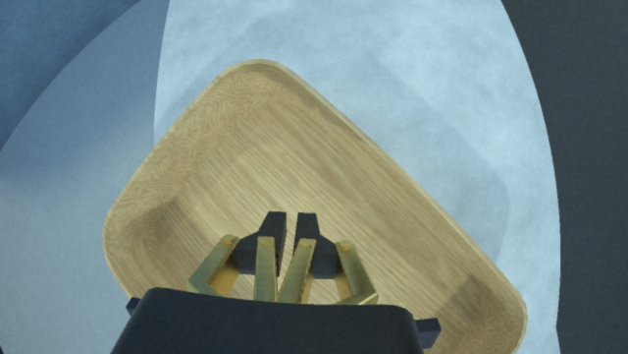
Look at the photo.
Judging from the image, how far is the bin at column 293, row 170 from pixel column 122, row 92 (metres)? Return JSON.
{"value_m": 0.236}
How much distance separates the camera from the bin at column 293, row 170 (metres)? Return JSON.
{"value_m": 0.237}
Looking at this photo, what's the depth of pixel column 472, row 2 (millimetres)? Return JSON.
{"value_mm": 242}
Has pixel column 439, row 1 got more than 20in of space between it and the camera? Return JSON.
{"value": false}
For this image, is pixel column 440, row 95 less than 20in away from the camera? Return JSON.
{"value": true}
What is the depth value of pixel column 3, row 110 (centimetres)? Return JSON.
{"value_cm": 32.1}
